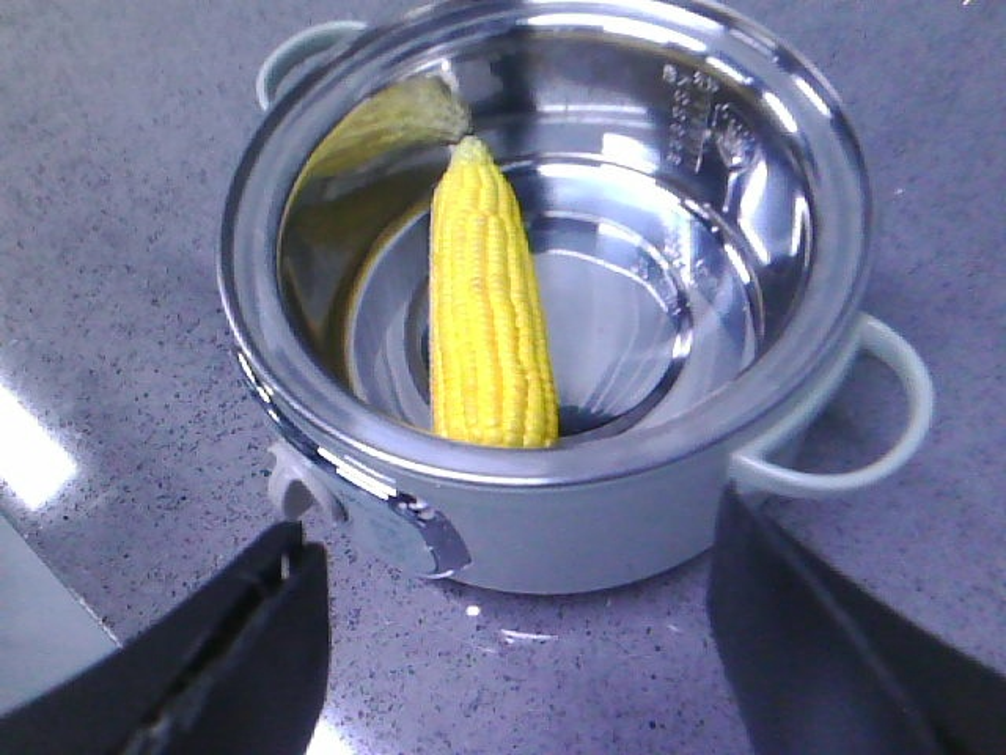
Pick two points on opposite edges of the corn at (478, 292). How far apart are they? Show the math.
Actual size ≈ 4.5 cm
Opposite edges: (431, 292), (538, 292)
Size in the image = 538 − 431 = 107 px
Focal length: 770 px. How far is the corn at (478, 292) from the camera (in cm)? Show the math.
Depth = focal length × actual size / size in the image = 770 × 4.5 / 107 = 32.4 cm
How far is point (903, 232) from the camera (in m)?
0.425
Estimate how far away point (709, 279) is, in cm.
35.3
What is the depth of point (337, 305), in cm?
34.8
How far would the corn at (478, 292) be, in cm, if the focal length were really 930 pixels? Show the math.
Depth = focal length × actual size / size in the image = 930 × 4.5 / 107 = 39.1 cm
